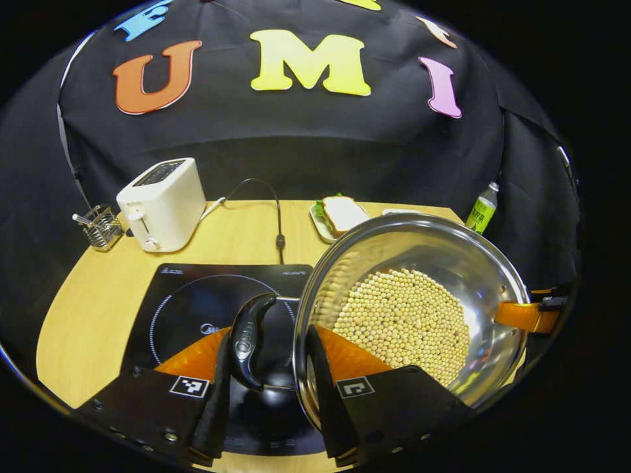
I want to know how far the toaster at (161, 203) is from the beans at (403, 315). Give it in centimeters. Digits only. 40.2
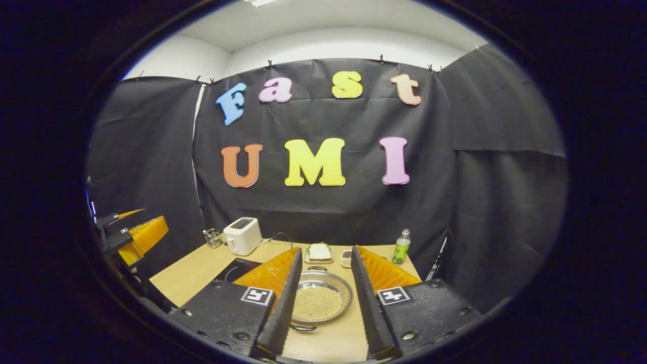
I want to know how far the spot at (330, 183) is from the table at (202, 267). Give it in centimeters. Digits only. 88.0
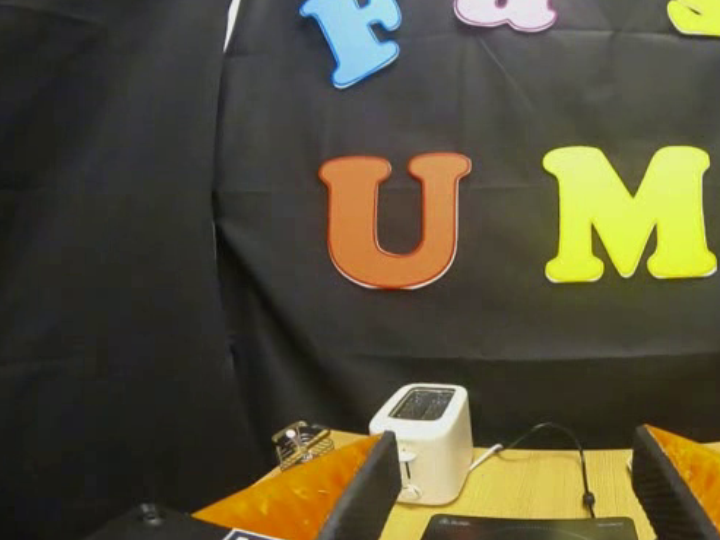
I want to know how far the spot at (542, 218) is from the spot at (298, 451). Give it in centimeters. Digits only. 63.3
